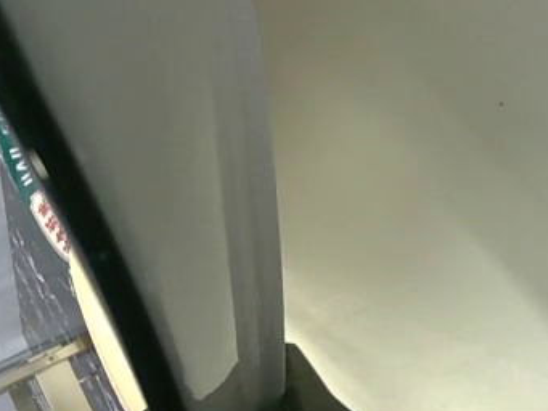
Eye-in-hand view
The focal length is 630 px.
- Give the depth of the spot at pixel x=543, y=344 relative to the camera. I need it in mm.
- The camera is 172 millimetres from the spot at pixel x=543, y=344.
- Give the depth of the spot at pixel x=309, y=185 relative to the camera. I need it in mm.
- The camera is 231 millimetres from the spot at pixel x=309, y=185.
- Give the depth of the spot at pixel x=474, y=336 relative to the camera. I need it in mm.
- The camera is 190 millimetres from the spot at pixel x=474, y=336.
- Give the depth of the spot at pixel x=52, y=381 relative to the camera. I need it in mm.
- The camera is 512 millimetres from the spot at pixel x=52, y=381.
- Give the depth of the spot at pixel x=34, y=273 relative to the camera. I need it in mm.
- The camera is 779 millimetres from the spot at pixel x=34, y=273.
